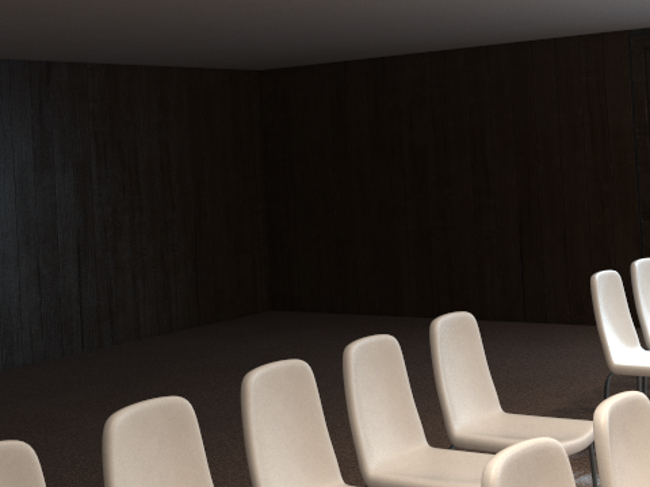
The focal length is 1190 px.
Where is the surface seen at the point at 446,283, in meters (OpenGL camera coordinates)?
(1.10, -0.35, -11.03)

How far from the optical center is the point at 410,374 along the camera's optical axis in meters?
8.44

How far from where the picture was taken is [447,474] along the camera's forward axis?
13.6 feet

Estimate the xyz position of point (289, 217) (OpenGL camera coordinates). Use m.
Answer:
(-0.37, 0.27, -11.98)

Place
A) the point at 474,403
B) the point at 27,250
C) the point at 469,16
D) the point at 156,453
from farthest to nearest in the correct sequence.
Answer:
the point at 27,250 → the point at 469,16 → the point at 474,403 → the point at 156,453

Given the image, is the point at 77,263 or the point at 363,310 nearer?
the point at 77,263

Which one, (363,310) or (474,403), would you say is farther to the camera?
(363,310)

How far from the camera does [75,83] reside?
993 centimetres

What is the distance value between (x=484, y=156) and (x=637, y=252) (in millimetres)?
1586

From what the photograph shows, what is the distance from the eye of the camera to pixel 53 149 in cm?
974

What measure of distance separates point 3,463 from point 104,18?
460 cm

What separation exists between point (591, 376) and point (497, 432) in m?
3.54

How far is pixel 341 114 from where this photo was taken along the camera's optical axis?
11500mm

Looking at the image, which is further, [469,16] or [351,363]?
[469,16]

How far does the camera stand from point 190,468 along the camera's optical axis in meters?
3.43

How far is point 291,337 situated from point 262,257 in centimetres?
188

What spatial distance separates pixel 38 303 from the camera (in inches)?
379

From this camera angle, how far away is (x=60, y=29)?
7493 millimetres

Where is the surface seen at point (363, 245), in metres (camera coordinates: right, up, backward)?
(0.37, -0.01, -11.50)

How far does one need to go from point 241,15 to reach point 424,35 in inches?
95.0

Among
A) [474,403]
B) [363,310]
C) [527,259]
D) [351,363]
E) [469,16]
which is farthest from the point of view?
[363,310]

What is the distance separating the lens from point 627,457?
10.4ft

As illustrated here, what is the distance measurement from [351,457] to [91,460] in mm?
1382
